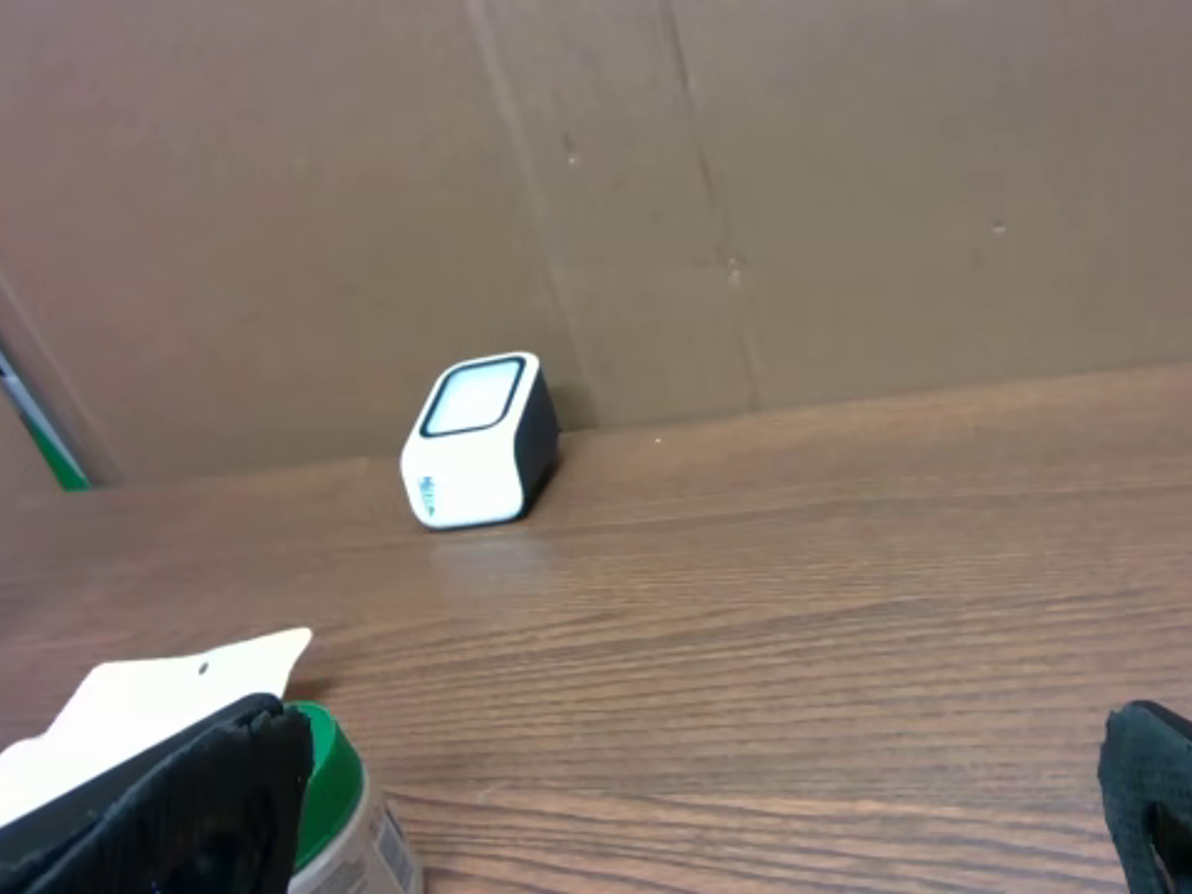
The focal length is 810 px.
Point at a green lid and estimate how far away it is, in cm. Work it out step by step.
Pixel: (334, 793)
Edge pixels: (326, 710), (328, 842)
Apparent size = sqrt((328 - 326)^2 + (842 - 710)^2) = 132 px
True size ≈ 4.4 cm
Distance from the camera = focal length * true size / apparent size = 810 * 4.4 / 132 = 27.0 cm
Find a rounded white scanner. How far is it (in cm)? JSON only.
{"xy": [483, 443], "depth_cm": 56.5}
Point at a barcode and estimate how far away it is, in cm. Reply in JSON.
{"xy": [393, 853], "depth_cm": 28.9}
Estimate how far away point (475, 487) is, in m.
0.570
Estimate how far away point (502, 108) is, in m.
0.601
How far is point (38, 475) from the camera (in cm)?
97.2
